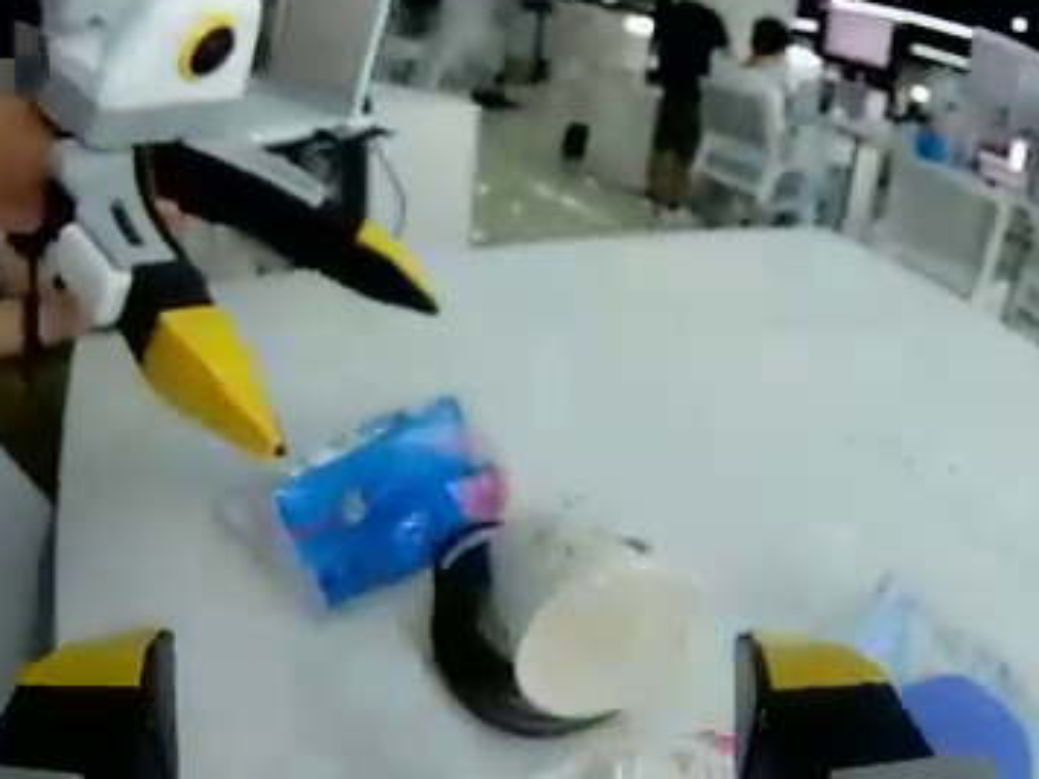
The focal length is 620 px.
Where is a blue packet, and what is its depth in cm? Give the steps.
Pixel: (366, 514)
Endpoints: (351, 439), (430, 565)
Apparent size = √((430 - 351)² + (565 - 439)²) = 149 px
True size ≈ 7.5 cm
Distance from the camera = focal length · true size / apparent size = 620 · 7.5 / 149 = 31.2 cm
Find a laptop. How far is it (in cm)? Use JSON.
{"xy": [334, 10], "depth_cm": 67.5}
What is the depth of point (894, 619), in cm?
23.8
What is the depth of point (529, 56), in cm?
486.9
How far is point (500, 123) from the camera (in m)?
4.97
